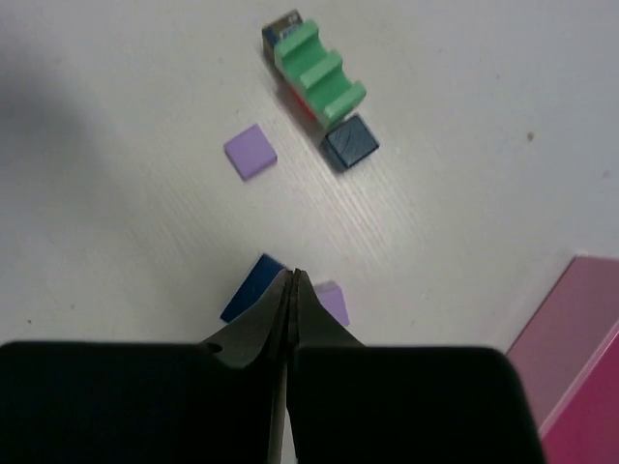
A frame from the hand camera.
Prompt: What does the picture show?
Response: A dark gripper is above a pale surface with green, purple and dark blue blocks, and part of a pink object shows at the right edge.

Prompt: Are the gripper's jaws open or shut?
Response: The gripper's jaws look shut, with their tips together.

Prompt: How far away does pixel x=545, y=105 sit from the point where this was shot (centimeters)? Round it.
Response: It's roughly 31 cm from the lens.

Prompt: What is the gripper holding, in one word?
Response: Nothing

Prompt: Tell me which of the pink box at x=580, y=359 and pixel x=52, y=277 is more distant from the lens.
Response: It would be pixel x=52, y=277.

